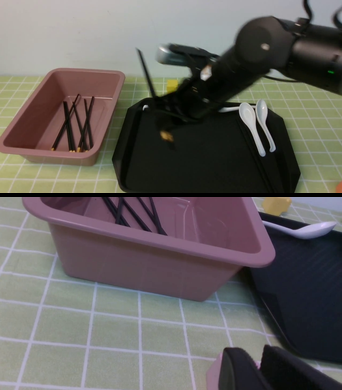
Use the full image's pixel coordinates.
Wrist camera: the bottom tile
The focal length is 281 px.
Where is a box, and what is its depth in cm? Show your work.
Position in the image: (145, 262)
Edge pixels: (54, 241), (271, 241)
Apparent size = 271 - 54 = 217 px
Real size ≈ 21.4 cm
Depth = focal length × real size / apparent size = 281 × 21.4 / 217 = 27.7 cm
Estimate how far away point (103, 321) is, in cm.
28.6
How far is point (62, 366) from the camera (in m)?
0.243
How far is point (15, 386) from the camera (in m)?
0.222
